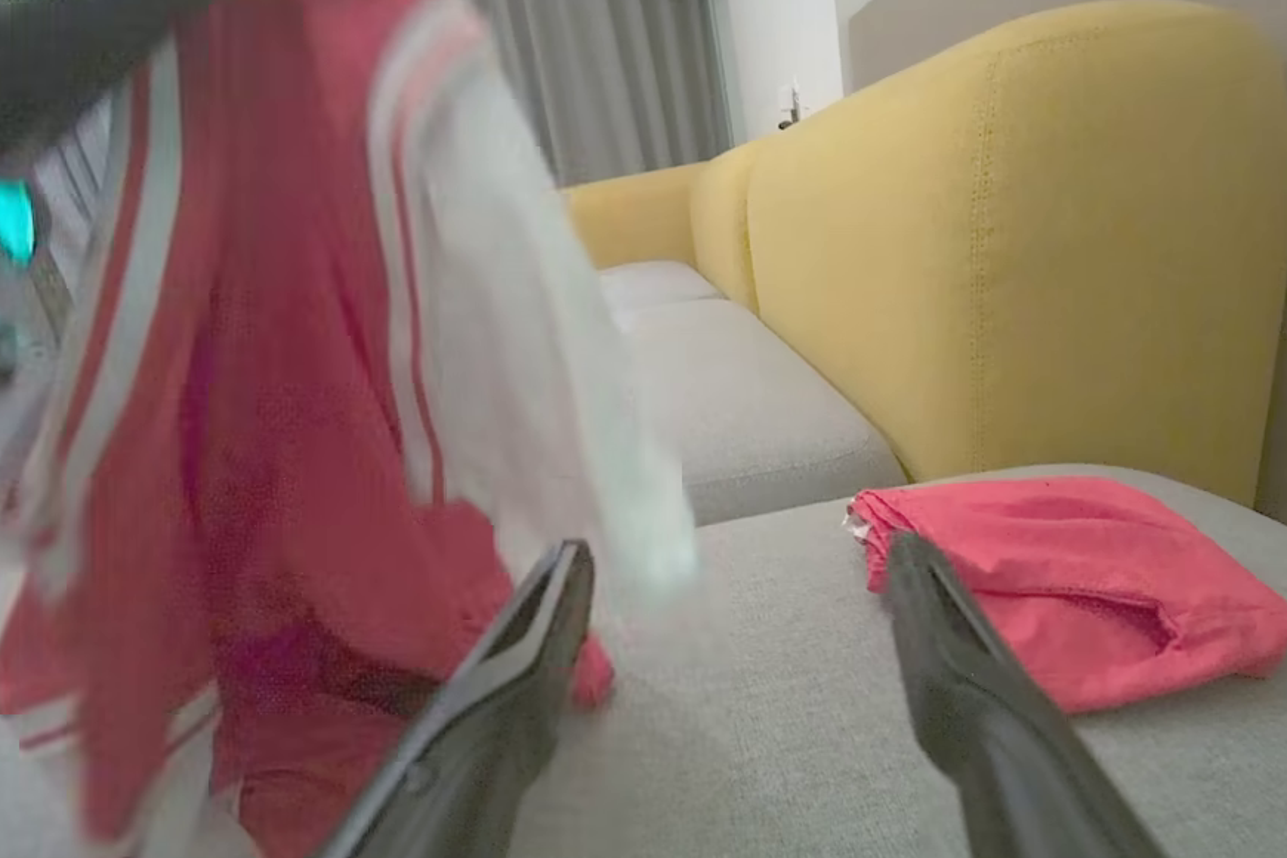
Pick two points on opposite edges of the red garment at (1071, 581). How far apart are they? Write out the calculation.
Real span ≈ 15.1 cm
Edge pixels: (918, 486), (1224, 676)
Span in the image = √((1224 − 918)² + (676 − 486)²) = 360 px
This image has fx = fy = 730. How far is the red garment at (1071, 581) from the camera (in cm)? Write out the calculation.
Depth = focal length × real span / span in the image = 730 × 15.1 / 360 = 30.6 cm
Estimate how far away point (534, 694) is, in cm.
8.3
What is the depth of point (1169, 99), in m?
0.530
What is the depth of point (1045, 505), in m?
0.349
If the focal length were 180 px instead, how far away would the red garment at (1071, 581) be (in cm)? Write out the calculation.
Depth = focal length × real span / span in the image = 180 × 15.1 / 360 = 7.5 cm
